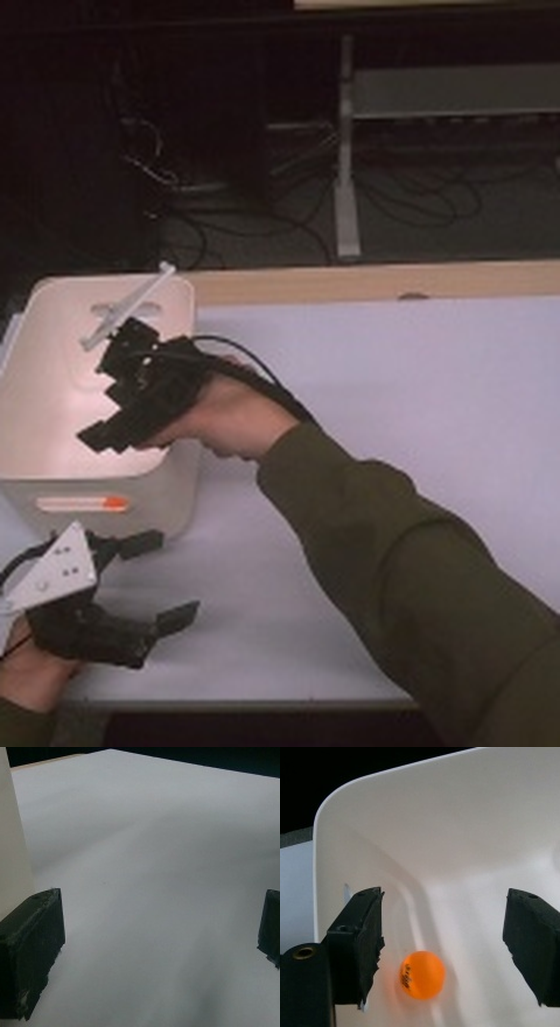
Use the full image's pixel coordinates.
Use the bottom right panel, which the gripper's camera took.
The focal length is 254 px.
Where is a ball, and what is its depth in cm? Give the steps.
Location: (422, 974)
Opposite edges: (422, 951), (422, 999)
Apparent size = 999 - 951 = 48 px
Actual size ~ 4.0 cm
Depth = focal length * actual size / apparent size = 254 * 4.0 / 48 = 21.2 cm
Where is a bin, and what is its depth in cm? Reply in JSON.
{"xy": [497, 822], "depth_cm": 23.5}
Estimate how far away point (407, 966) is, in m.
0.226
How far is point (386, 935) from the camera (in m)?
0.257
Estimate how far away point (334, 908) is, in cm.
14.1
